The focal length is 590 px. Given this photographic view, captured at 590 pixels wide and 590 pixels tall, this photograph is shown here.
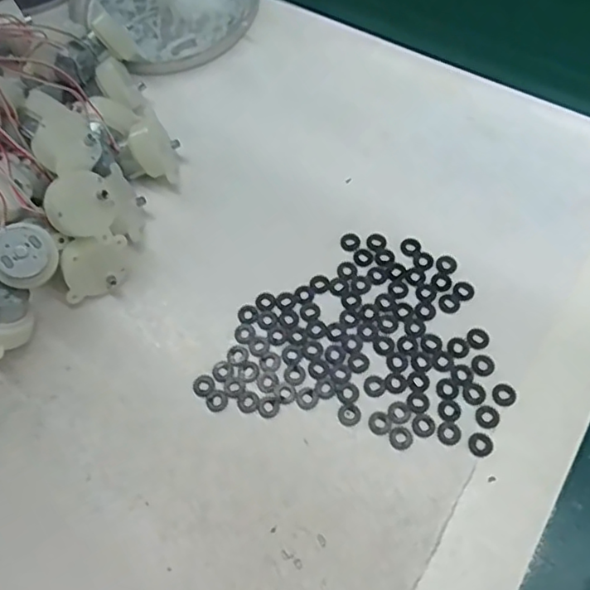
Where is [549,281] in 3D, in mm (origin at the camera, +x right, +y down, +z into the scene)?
(130, -7, 302)

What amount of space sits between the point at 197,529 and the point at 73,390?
0.095m

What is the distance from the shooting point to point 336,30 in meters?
0.388

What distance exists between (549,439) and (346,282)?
121 mm

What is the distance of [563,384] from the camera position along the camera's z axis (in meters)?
0.283

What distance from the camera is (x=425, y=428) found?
0.278m

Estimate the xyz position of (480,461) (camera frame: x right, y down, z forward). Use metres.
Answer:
(0.083, 0.075, 0.270)

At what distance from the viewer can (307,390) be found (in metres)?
0.289

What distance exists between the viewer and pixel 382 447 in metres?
0.276

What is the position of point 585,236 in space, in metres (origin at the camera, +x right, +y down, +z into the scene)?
(0.152, -0.031, 0.310)

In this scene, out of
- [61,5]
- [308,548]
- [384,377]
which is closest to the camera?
[308,548]

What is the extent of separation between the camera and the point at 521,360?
0.288 m

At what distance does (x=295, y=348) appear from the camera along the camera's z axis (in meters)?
0.298

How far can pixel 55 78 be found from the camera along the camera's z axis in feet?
1.060

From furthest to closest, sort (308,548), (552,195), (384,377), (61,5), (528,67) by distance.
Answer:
(528,67)
(61,5)
(552,195)
(384,377)
(308,548)

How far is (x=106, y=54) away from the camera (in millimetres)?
359

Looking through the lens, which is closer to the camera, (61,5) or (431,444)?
(431,444)

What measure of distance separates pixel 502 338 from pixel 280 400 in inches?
4.46

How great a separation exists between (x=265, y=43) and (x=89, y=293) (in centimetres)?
20.5

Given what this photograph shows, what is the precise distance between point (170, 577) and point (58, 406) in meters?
0.101

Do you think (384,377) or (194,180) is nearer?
(384,377)

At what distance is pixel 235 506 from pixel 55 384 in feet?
0.369
